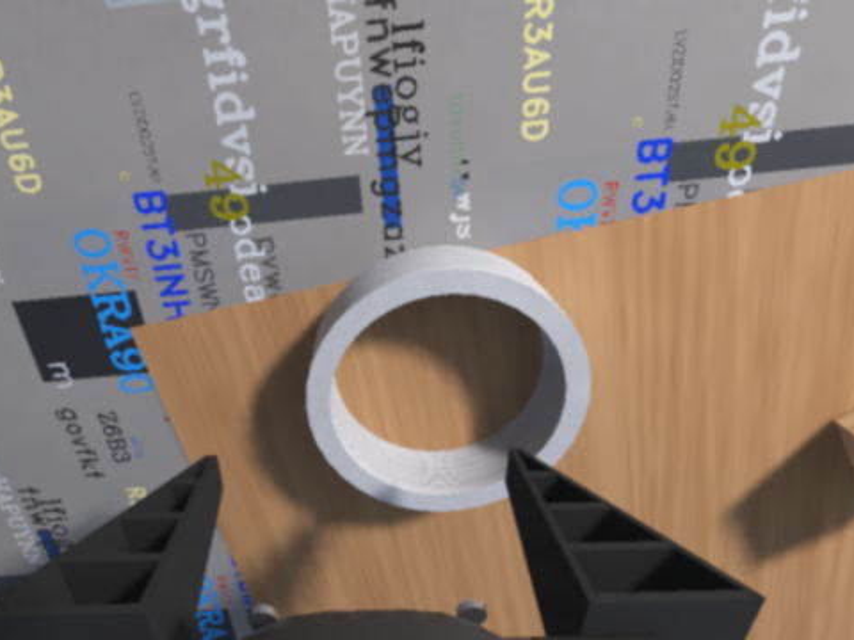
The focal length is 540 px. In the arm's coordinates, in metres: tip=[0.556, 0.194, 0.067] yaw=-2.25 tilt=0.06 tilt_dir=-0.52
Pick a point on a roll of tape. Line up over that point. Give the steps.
Roll of tape: at (472, 463)
Going straight down, the gripper lands at: (362, 371)
Offset right in the picture: about 0.040 m
Offset up in the picture: about -0.034 m
Picture right, in the arm's axes = (cos(yaw), sin(yaw)) = (cos(-2.25), sin(-2.25)) = (-0.628, -0.778)
Picture up, in the arm's axes = (-sin(yaw), cos(yaw)) = (0.778, -0.628)
Move = offset right * picture right + offset up * picture up = 0.040 * (-0.628, -0.778) + (-0.034) * (0.778, -0.628) = (-0.052, -0.010) m
Goal = tip + move = (0.556, 0.194) + (-0.052, -0.010) = (0.504, 0.184) m
Distance to move = sqrt((-0.052)^2 + (-0.010)^2) = 0.053 m
Lined up before moving (within 0.02 m)? 0.053 >= 0.02, so no
